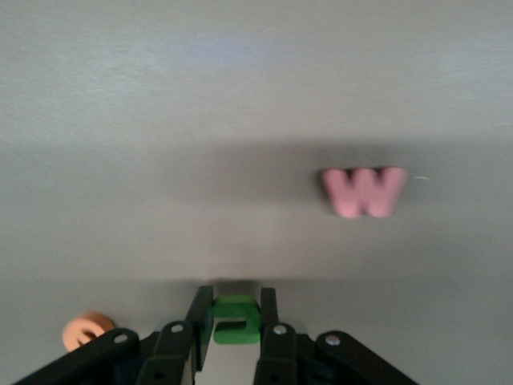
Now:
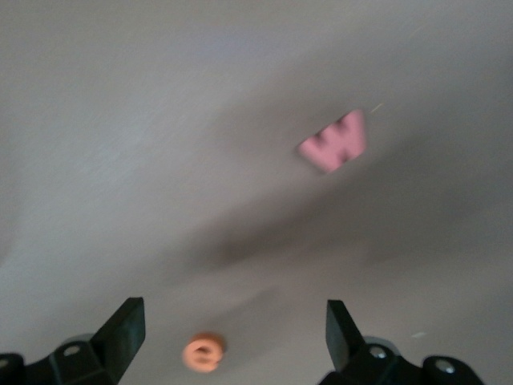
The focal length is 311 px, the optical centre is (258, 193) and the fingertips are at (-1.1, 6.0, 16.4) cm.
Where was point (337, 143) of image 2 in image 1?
[364, 193]
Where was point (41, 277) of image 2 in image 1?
out of view
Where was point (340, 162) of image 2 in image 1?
[356, 213]
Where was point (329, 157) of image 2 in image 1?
[348, 201]
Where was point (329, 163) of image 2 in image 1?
[345, 207]
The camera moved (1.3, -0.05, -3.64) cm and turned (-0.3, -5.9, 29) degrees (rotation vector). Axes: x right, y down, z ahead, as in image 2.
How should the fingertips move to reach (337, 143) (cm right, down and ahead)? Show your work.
Match in image 1: (364, 193)
Lens distortion: small
With the camera's turn undone = (364, 193) rotated by (0.3, 5.9, -29) degrees = (385, 130)
Shift in x = 385 - 337 = 48 px
Pixels from centre = 385 - 258 = 127 px
Depth = (focal length * move right - pixels from centre * move ahead) / shift = (311 * 1.3 - 127 * (-3.64)) / 48 = (404.3 - (-462.28)) / 48 = 866.58 / 48 = 18.1 cm
Right of the camera = (x - centre x) * depth / focal length = (337 - 258) * 18.1 / 311 = 4.6 cm
Down from the camera = (y - centre y) * depth / focal length = (143 - 193) * 18.1 / 311 = -2.9 cm
From the fingertips = (right, down, depth) - fingertips = (4.6, -2.9, 18.1) - (-1.1, 6.0, 16.4) = (5.7, -8.9, 1.7) cm
Between the fingers? no
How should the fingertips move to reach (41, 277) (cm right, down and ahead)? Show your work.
Match in image 1: out of view, so can't triangulate
Depth by eye ≈ 21.1 cm
Right of the camera ≈ -14.9 cm
Down from the camera ≈ 5.7 cm
From the fingertips = (right, down, depth) - fingertips = (-14.9, 5.7, 21.1) - (-1.1, 6.0, 16.4) = (-13.8, -0.3, 4.7) cm
Between the fingers? no
